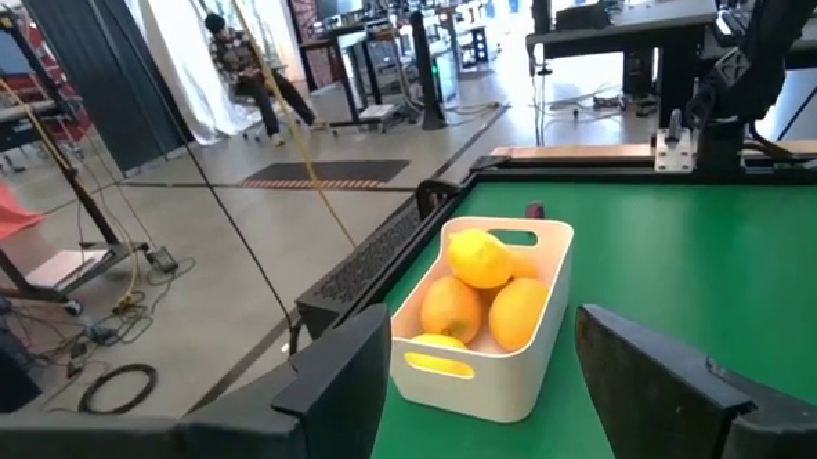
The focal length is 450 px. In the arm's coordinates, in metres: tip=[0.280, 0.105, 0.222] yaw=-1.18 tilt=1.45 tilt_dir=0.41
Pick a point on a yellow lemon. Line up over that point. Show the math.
Yellow lemon: at (477, 255)
Where the gripper would land: below the picture
Error right in the picture ≈ -0.002 m
Error up in the picture ≈ 0.272 m
Picture right, in the arm's axes = (cos(yaw), sin(yaw)) = (cos(-1.18), sin(-1.18)) = (0.381, -0.925)
Picture up, in the arm's axes = (-sin(yaw), cos(yaw)) = (0.925, 0.381)
Move = error right * picture right + error up * picture up = -0.002 * (0.381, -0.925) + 0.272 * (0.925, 0.381) = (0.251, 0.105) m
New position = tip + move = (0.280, 0.105) + (0.251, 0.105) = (0.531, 0.210) m
Distance to move = sqrt(0.251^2 + 0.105^2) = 0.272 m
Lined up already (within 0.02 m)? 0.272 >= 0.02, so no
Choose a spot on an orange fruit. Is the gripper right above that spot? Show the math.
Orange fruit: at (452, 304)
Where the gripper would land: below the picture
Error right in the picture ≈ -0.032 m
Error up in the picture ≈ 0.252 m
Picture right, in the arm's axes = (cos(yaw), sin(yaw)) = (cos(-1.18), sin(-1.18)) = (0.381, -0.925)
Picture up, in the arm's axes = (-sin(yaw), cos(yaw)) = (0.925, 0.381)
Move = error right * picture right + error up * picture up = -0.032 * (0.381, -0.925) + 0.252 * (0.925, 0.381) = (0.221, 0.126) m
New position = tip + move = (0.280, 0.105) + (0.221, 0.126) = (0.501, 0.231) m
Distance to move = sqrt(0.221^2 + 0.126^2) = 0.254 m
Lined up (within 0.02 m)? 0.254 >= 0.02, so no
